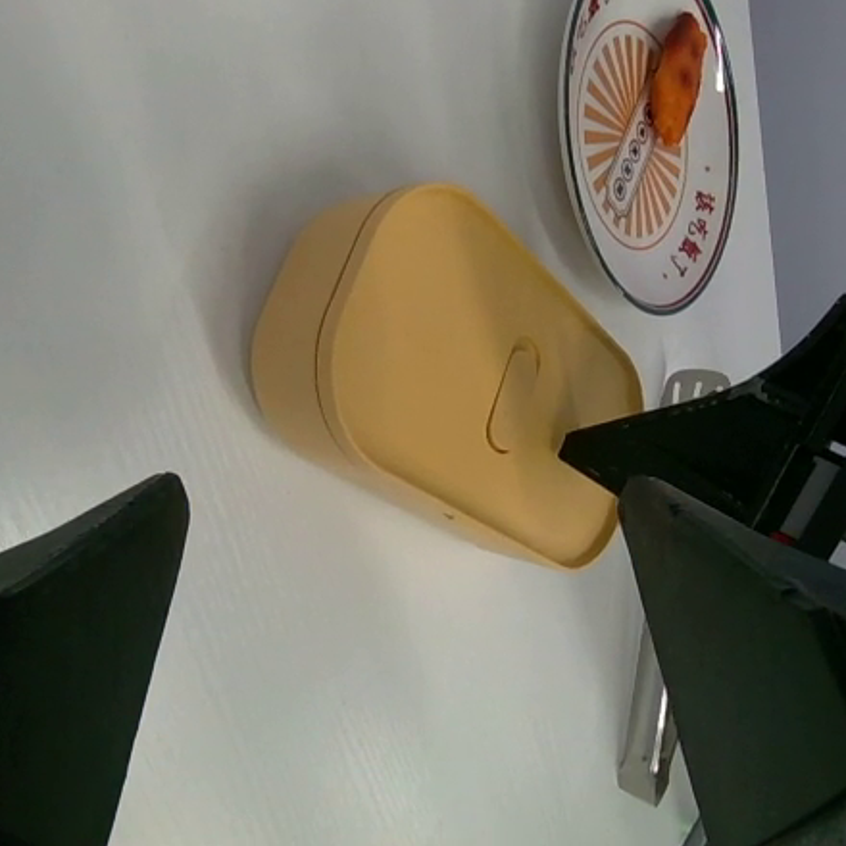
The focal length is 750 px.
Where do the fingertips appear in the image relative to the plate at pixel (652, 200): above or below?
below
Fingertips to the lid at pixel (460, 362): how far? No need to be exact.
12 cm
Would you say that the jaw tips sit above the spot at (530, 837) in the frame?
yes
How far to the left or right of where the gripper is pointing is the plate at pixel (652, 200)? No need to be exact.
right: 14 cm
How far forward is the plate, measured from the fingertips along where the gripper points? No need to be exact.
30 cm
